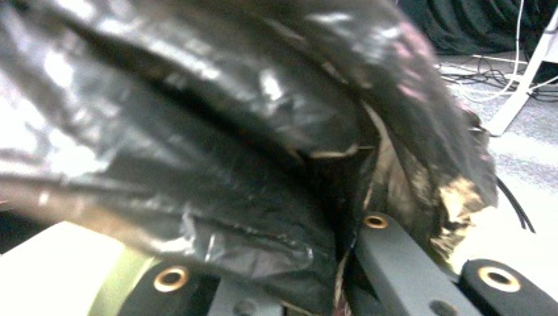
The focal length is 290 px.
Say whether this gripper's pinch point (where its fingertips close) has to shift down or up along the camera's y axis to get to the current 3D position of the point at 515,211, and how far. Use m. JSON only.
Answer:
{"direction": "down", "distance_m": 0.194}

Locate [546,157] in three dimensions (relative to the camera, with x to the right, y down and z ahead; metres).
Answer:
(1.157, -0.001, 1.224)

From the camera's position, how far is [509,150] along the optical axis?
1276mm

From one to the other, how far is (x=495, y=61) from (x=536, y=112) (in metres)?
0.425

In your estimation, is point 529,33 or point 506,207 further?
point 529,33

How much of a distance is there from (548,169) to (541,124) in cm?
32.8

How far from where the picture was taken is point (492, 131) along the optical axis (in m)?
1.352

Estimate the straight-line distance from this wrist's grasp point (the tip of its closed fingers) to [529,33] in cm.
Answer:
201.0

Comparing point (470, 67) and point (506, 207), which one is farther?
point (470, 67)

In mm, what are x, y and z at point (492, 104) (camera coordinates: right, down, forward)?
(1147, -283, 1517)

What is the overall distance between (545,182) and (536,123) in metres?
0.414

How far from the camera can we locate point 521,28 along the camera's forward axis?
59.34 inches

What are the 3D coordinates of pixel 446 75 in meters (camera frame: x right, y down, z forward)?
(1.051, -0.511, 1.774)

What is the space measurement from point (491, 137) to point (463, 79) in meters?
0.534

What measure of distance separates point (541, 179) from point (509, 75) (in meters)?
0.778

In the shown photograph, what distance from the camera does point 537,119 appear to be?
4.608 feet

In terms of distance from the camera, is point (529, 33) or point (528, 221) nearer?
point (528, 221)

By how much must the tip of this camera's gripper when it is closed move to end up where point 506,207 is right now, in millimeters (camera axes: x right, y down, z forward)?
(856, 183, 965)

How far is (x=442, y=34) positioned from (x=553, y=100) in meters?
0.677

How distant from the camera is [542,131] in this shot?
133.9 centimetres

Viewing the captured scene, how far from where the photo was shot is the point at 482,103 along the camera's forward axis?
1.538 meters

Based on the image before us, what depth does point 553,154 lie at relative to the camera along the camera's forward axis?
122.7cm

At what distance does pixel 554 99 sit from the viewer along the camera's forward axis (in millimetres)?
1499

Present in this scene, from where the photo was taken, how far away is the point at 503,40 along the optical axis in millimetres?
1621
